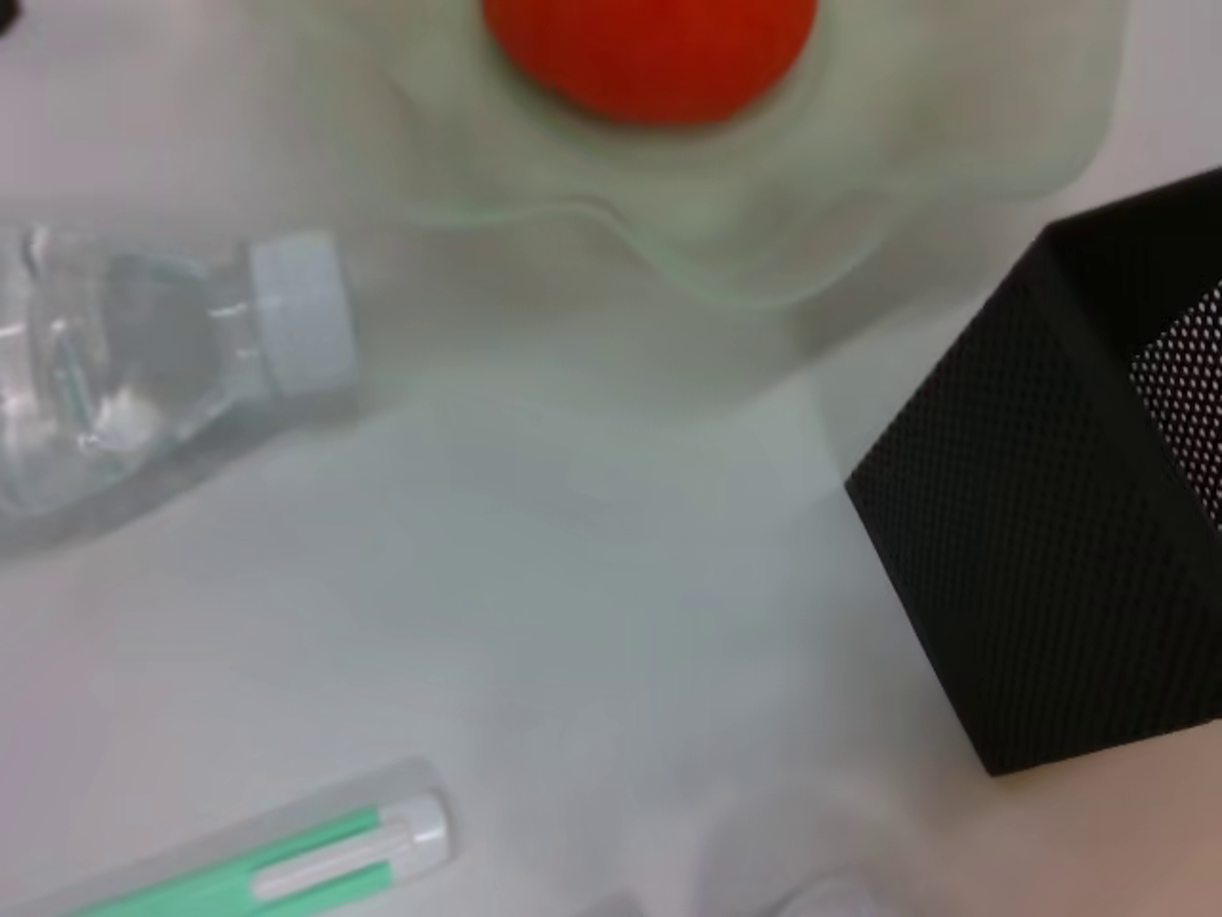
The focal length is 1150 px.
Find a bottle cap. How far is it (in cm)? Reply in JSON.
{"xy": [302, 306], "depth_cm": 23.4}
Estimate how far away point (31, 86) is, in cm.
28.9
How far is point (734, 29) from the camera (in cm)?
26.4
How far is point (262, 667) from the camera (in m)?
0.24
